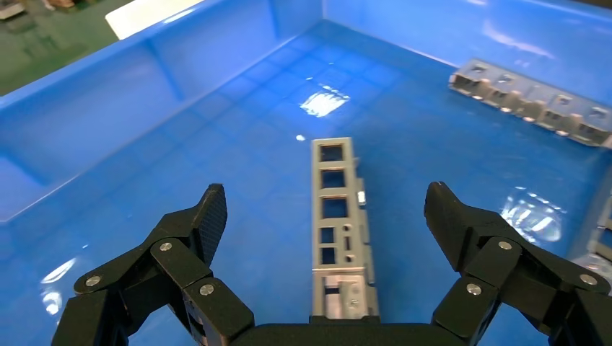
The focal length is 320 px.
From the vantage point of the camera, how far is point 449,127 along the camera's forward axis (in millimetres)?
248

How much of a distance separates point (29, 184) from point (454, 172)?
30.5cm

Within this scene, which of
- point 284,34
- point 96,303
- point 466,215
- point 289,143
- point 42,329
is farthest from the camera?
point 284,34

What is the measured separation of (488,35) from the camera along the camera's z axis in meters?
0.263

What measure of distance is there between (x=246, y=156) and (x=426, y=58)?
0.201 m

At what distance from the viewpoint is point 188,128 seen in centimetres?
26.8

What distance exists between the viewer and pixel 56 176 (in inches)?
9.26

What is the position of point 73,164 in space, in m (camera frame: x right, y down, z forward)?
(-0.180, -0.009, 0.240)

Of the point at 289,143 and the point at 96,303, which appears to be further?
the point at 289,143

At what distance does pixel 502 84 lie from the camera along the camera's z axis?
0.855ft

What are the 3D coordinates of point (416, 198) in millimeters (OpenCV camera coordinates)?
(74, 15, 212)

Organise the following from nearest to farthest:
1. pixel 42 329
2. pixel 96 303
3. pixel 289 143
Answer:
1. pixel 96 303
2. pixel 42 329
3. pixel 289 143

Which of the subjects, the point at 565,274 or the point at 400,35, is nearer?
the point at 565,274

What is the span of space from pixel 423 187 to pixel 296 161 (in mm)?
93

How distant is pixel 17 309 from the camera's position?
188 mm

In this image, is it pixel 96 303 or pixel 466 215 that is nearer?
pixel 96 303

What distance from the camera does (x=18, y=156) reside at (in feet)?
0.695

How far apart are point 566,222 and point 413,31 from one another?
212 millimetres

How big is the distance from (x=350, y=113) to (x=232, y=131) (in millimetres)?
100

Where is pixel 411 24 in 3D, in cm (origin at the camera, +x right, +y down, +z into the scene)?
(10.1, -14.9, 30.4)

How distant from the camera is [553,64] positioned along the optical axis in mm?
242

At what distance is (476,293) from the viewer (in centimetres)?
8.3

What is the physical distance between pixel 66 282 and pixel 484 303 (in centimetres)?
23.2
